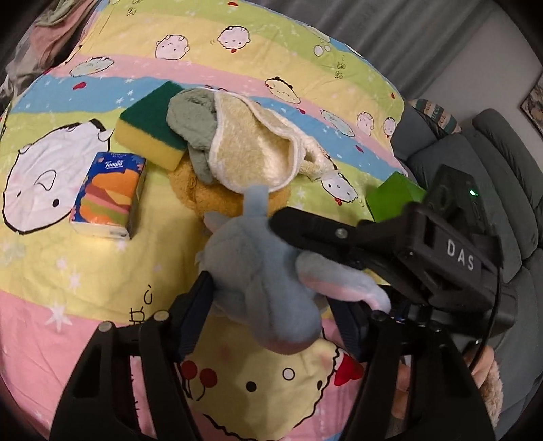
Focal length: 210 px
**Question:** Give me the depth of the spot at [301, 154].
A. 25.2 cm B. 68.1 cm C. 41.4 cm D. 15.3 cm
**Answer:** D. 15.3 cm

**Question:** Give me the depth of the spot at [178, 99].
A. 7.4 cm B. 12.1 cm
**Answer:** B. 12.1 cm

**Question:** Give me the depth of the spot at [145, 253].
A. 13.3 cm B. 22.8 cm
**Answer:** A. 13.3 cm

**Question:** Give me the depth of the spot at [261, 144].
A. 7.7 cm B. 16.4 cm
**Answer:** B. 16.4 cm

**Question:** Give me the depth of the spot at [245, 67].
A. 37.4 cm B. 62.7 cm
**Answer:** A. 37.4 cm

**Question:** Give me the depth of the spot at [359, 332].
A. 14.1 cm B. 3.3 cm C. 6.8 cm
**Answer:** C. 6.8 cm

